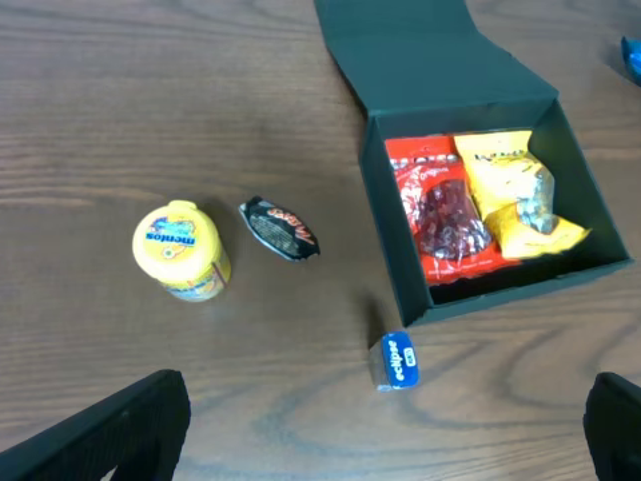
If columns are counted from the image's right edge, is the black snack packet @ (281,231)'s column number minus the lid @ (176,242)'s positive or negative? negative
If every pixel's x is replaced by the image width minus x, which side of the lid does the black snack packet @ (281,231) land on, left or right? left
